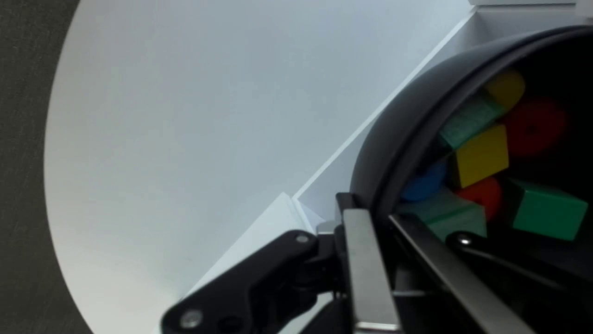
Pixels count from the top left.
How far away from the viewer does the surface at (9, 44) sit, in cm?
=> 90.0 centimetres
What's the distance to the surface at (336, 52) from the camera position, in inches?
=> 14.2 inches
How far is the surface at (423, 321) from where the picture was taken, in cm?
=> 7.3 centimetres
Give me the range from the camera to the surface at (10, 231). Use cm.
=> 111.4 centimetres
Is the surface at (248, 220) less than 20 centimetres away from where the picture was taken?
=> nope
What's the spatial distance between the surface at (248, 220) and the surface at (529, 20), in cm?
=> 34.0 centimetres
